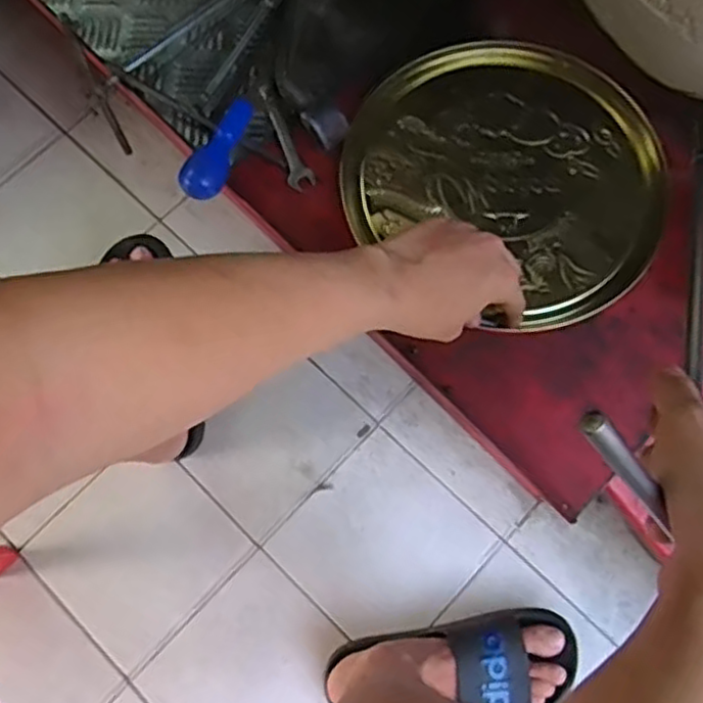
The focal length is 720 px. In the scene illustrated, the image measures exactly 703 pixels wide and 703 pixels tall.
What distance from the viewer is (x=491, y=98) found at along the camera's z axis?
24.39 inches

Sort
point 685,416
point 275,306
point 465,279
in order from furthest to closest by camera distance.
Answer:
1. point 465,279
2. point 275,306
3. point 685,416

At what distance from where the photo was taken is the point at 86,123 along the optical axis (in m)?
0.994

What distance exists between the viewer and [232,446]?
0.863 meters

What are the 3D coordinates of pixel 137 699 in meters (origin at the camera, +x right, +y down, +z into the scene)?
(-0.233, 0.378, 0.779)

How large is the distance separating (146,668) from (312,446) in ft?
1.001

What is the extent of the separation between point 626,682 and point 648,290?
1.263 ft

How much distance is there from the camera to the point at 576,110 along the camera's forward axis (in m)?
0.616

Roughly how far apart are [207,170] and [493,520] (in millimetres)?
516

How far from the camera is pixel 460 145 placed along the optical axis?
609 millimetres

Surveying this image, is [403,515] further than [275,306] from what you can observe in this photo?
Yes

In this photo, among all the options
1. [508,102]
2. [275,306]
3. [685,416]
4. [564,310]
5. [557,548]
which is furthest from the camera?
[557,548]

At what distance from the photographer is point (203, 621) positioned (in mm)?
805

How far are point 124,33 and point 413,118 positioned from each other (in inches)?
10.99

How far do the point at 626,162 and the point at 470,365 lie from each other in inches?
8.81

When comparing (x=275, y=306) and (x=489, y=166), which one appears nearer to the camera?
(x=275, y=306)

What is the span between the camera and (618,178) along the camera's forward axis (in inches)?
23.39

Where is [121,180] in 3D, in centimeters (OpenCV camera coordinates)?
(-31.9, -23.7, 99.1)

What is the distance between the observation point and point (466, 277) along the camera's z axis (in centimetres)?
46.2

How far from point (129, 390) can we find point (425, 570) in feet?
2.079

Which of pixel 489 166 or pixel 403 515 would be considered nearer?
pixel 489 166

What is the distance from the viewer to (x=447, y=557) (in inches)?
32.36

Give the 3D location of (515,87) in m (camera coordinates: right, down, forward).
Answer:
(0.143, -0.230, 0.624)
